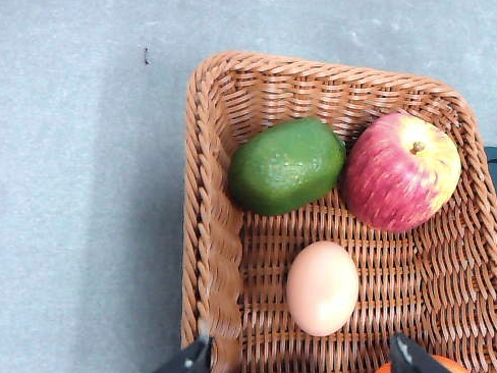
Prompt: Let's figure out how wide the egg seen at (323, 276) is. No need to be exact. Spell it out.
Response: four centimetres

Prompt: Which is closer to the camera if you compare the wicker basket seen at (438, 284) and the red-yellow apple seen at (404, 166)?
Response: the red-yellow apple

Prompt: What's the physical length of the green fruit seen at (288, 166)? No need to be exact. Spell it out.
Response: eight centimetres

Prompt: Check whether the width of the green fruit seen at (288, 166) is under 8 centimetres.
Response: yes

